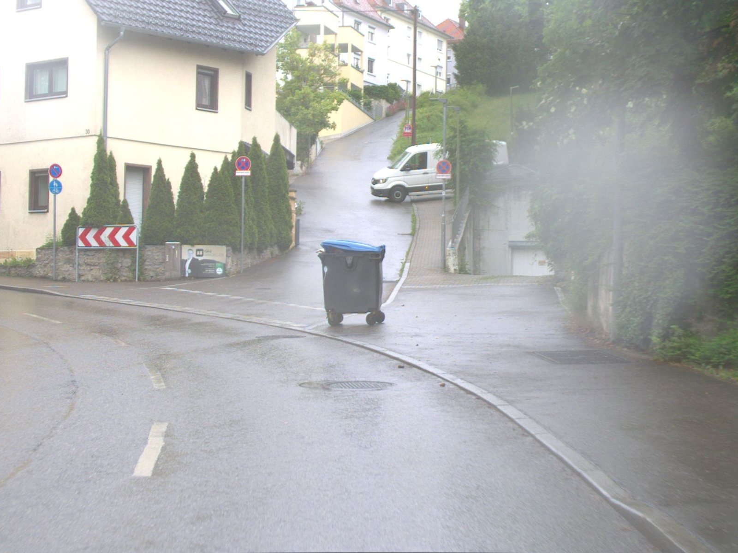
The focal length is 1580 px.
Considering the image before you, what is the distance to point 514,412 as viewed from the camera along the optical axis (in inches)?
562

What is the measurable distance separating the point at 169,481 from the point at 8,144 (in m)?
38.5

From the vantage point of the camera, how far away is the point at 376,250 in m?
25.7

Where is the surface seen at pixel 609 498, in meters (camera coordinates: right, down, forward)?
(1.47, 1.35, 9.69)

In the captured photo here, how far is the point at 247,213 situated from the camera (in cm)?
4233

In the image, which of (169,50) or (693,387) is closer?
(693,387)

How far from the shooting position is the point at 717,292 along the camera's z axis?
18.9 m

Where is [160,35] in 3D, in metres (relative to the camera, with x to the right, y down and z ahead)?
(-6.04, -6.94, 45.82)

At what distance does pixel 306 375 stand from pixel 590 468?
751 cm

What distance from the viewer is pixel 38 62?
1828 inches

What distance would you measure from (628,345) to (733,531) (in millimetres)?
12879

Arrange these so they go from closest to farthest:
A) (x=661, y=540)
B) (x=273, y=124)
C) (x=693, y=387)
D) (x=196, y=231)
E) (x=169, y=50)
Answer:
(x=661, y=540) → (x=693, y=387) → (x=196, y=231) → (x=169, y=50) → (x=273, y=124)

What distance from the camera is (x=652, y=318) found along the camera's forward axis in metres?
19.8

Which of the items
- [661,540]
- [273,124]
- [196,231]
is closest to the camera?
[661,540]

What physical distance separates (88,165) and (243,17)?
780 cm

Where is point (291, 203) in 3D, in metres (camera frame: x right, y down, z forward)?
(-2.27, -2.12, 46.36)

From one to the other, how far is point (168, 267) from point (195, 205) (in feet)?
5.90

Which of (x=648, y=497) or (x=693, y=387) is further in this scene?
(x=693, y=387)

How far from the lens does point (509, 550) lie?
26.4 ft

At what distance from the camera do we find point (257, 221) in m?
42.6

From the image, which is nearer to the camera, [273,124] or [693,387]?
[693,387]

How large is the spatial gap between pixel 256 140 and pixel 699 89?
2509 cm

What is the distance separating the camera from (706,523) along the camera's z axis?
26.8ft
